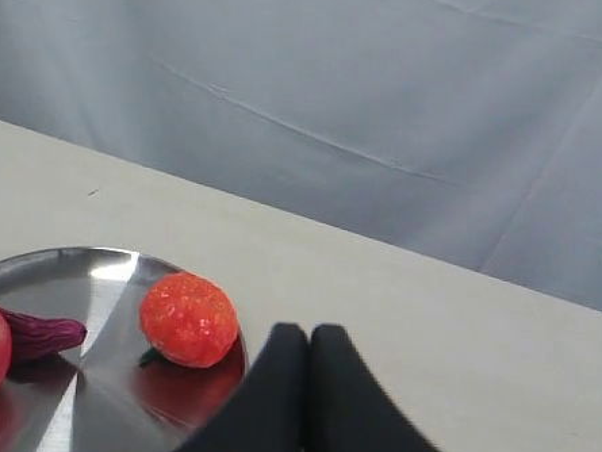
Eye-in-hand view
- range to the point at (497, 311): 70.2 centimeters
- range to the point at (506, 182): 113.8 centimeters
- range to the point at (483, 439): 56.2 centimeters
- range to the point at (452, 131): 111.8 centimeters
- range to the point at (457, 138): 112.2 centimeters
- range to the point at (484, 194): 116.4 centimeters
